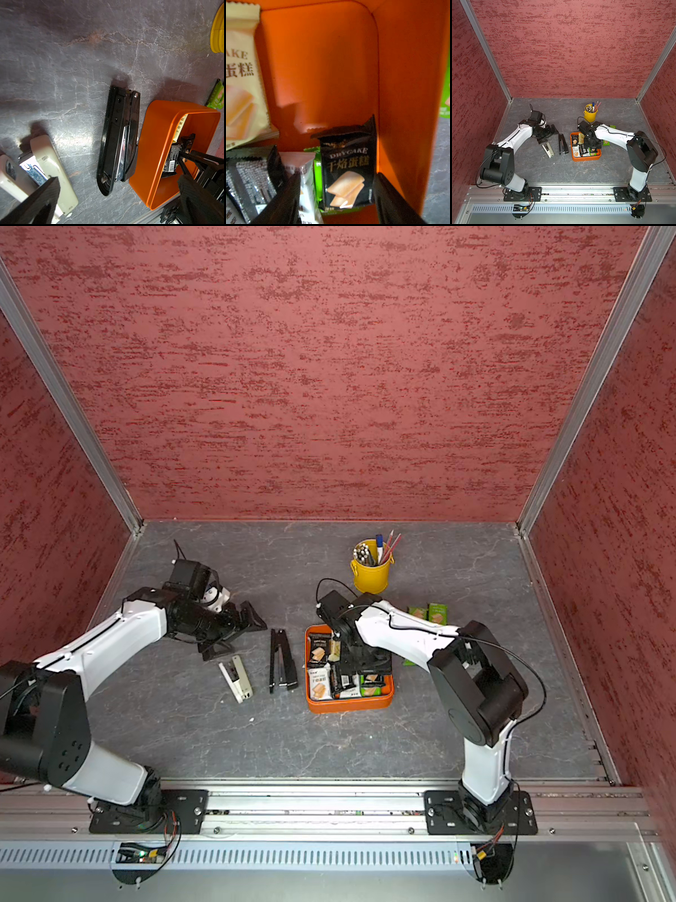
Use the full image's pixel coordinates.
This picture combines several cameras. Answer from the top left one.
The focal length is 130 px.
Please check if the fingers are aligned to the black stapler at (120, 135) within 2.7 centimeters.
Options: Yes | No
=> Yes
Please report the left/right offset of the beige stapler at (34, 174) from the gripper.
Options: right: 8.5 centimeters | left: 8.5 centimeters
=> left: 8.5 centimeters
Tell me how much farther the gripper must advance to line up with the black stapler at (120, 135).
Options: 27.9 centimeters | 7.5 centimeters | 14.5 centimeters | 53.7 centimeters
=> 7.5 centimeters
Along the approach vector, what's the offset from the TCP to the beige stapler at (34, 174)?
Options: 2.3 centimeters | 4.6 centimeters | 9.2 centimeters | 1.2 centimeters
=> 2.3 centimeters
